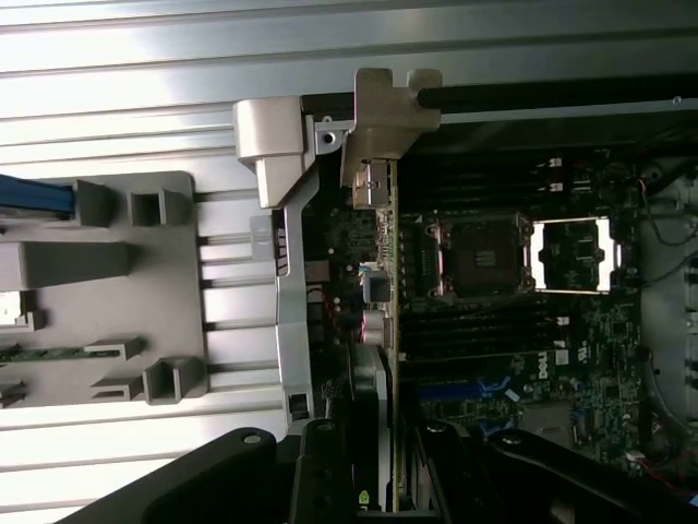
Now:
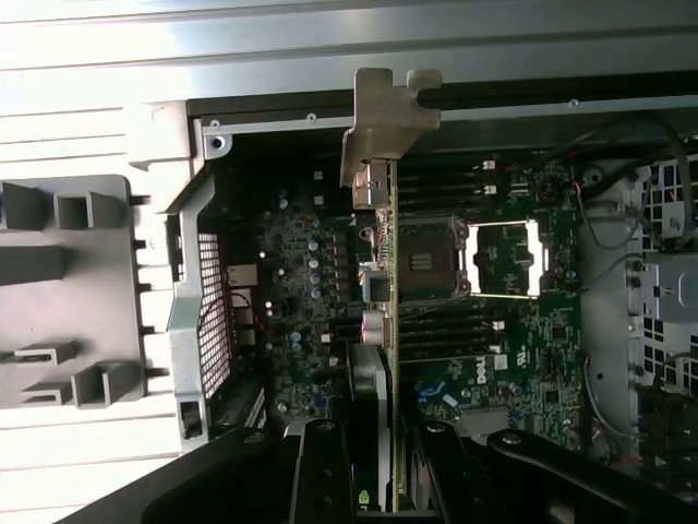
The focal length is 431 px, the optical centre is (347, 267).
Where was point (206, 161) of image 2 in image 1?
[317, 156]
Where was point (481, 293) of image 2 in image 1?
[547, 288]
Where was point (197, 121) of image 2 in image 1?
[310, 117]
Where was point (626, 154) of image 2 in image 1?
[690, 152]
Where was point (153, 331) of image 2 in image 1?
[214, 327]
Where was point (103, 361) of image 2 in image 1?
[167, 357]
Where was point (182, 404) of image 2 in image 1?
[291, 397]
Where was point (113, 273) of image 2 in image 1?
[177, 270]
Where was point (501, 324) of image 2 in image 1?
[566, 320]
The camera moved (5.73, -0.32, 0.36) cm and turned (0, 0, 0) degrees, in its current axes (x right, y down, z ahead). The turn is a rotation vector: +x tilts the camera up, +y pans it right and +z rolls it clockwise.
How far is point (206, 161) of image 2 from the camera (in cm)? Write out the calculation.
Match in image 1: (317, 156)
Lens distortion: small
With the camera's turn undone = (317, 156) rotated by (0, 0, 0) degrees = (317, 156)
Parallax in x = 317 - 206 = 111 px
Pixels from centre = 317 - 347 = -30 px
Depth = (focal length * move right - pixels from centre * move ahead) / parallax = (431 * 5.73 - (-30) * 0.36) / 111 = (2469.63 - (-10.8)) / 111 = 2480.43 / 111 = 22.3 cm
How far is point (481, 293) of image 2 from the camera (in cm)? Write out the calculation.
Match in image 1: (547, 288)
Lens distortion: small
With the camera's turn undone = (547, 288) rotated by (0, 0, 0) degrees = (547, 288)
Parallax in x = 547 - 481 = 66 px
Pixels from centre = 547 - 347 = 200 px
Depth = (focal length * move right - pixels from centre * move ahead) / parallax = (431 * 5.73 - 200 * 0.36) / 66 = (2469.63 - 72) / 66 = 2397.63 / 66 = 36.3 cm
